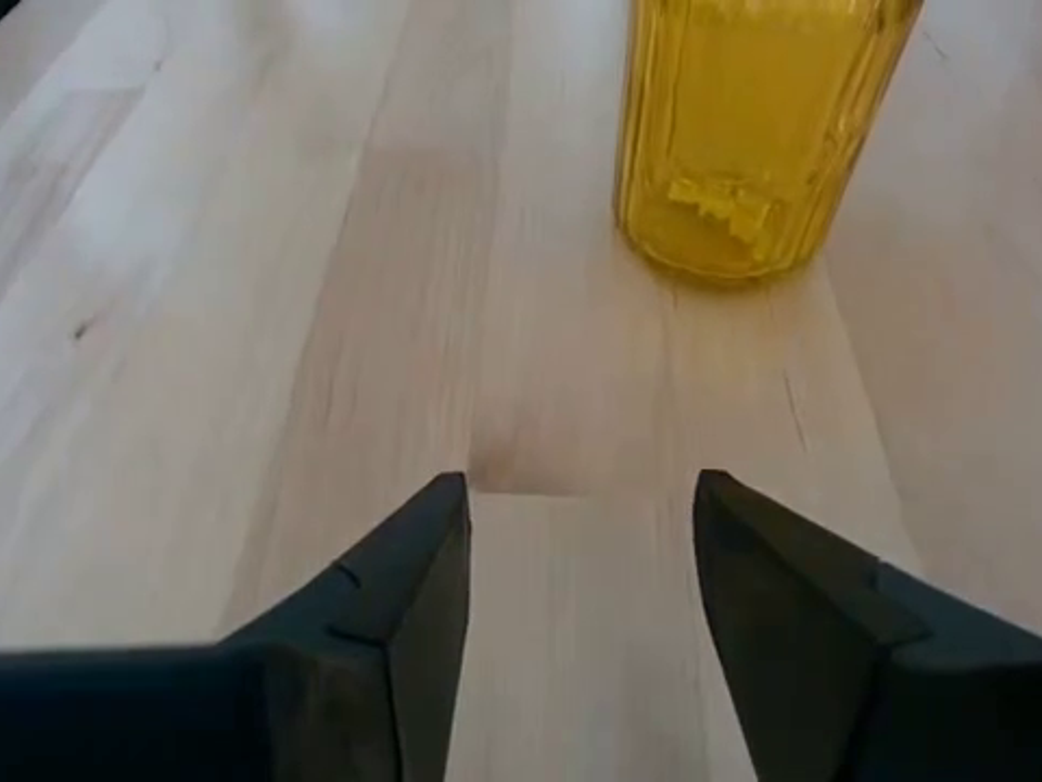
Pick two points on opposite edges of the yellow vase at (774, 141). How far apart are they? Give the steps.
Real size ~ 5.7 cm
Edges: (621, 141), (862, 141)
Size in the image = 862 - 621 = 241 px
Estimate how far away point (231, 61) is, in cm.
27.7
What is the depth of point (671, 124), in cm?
16.7
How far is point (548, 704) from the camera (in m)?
0.129
